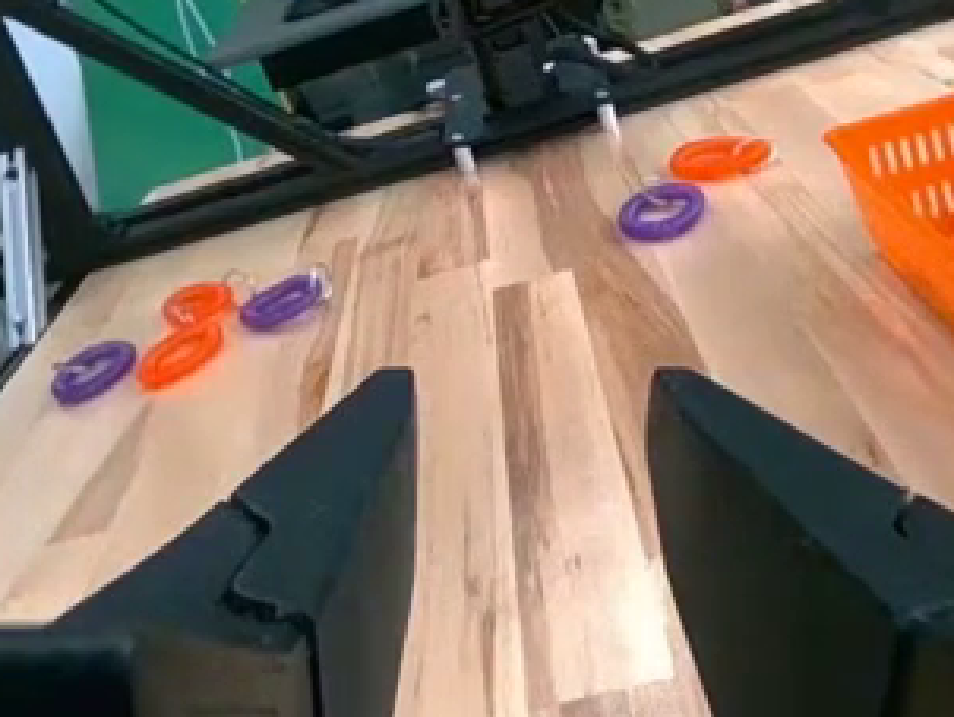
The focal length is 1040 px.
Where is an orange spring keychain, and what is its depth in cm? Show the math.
Location: (718, 156)
Endpoints: (671, 159), (769, 159)
Apparent size = 769 − 671 = 98 px
Real size ≈ 5.8 cm
Depth = focal length × real size ÷ apparent size = 1040 × 5.8 ÷ 98 = 61.6 cm
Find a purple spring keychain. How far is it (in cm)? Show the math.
Location: (93, 371)
Endpoints: (55, 394), (131, 348)
Apparent size = √((131 − 55)² + (394 − 348)²) = 89 px
Real size ≈ 5.0 cm
Depth = focal length × real size ÷ apparent size = 1040 × 5.0 ÷ 89 = 58.4 cm
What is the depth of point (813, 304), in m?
0.437
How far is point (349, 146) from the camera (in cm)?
78.4
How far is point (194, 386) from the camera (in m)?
0.553
